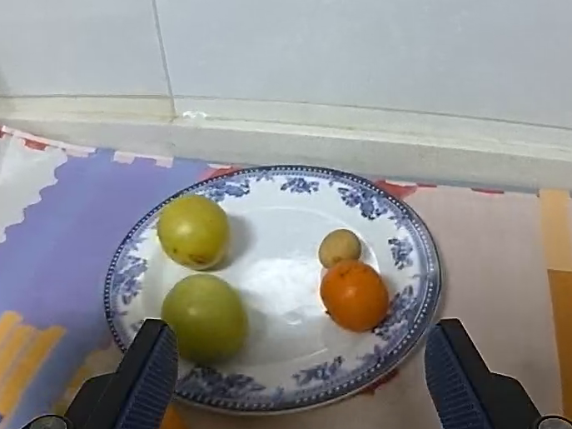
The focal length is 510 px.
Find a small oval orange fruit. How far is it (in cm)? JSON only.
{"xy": [356, 299], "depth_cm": 27.7}
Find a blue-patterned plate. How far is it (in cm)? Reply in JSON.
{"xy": [295, 359], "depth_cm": 27.8}
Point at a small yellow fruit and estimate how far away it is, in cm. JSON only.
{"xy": [342, 246], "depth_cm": 32.6}
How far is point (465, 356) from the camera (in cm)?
9.7
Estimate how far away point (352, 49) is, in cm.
36.6
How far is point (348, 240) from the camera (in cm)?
32.8
